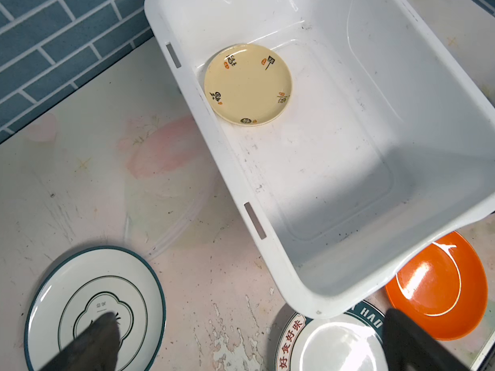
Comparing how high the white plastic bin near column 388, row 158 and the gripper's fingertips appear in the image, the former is higher.
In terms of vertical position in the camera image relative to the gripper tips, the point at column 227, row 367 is further down.
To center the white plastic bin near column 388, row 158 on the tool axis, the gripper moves 9.4 in to the right and 4.0 in down.
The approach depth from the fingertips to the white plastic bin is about 13.4 in.
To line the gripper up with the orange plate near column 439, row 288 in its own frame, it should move 11.3 in to the right and 9.4 in down.
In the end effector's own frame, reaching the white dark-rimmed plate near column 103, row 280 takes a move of 7.9 in to the left, 8.5 in down and 8.5 in forward.
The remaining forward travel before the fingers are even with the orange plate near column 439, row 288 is 8.5 in.
